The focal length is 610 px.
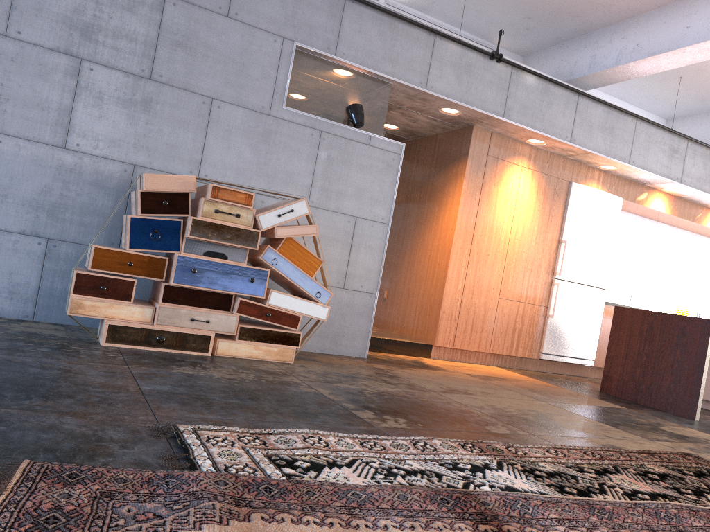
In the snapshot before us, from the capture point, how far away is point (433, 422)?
141 inches

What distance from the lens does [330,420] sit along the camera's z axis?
3.15m

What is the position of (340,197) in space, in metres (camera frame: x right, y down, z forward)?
(-0.38, -0.77, 5.76)

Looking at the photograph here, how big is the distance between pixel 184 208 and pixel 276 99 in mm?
1514

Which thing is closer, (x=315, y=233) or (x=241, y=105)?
(x=315, y=233)

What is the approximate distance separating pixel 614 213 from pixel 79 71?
6.42 meters

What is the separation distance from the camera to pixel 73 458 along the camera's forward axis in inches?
78.7

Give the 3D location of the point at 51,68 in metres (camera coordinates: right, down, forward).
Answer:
(-2.46, -1.58, 4.58)

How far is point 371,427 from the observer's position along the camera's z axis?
10.4 ft

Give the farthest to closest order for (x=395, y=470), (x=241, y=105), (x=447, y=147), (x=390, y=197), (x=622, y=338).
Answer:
(x=447, y=147) > (x=622, y=338) > (x=390, y=197) > (x=241, y=105) > (x=395, y=470)

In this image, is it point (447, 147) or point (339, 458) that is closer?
point (339, 458)

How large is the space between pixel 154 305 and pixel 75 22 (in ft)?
7.34

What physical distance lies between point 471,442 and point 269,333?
218cm

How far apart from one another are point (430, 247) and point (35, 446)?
569cm

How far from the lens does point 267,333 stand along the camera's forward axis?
4.75 meters

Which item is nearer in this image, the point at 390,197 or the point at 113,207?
the point at 113,207

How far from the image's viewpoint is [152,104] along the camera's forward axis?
493cm

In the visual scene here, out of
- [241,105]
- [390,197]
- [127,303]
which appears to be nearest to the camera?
[127,303]

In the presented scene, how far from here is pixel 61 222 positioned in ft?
15.4

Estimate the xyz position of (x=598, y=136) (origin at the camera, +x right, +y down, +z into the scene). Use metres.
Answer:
(2.57, -1.70, 7.26)

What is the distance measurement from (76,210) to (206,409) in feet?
8.58

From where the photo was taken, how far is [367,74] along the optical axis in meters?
5.91

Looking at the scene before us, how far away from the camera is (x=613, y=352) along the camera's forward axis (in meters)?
6.66
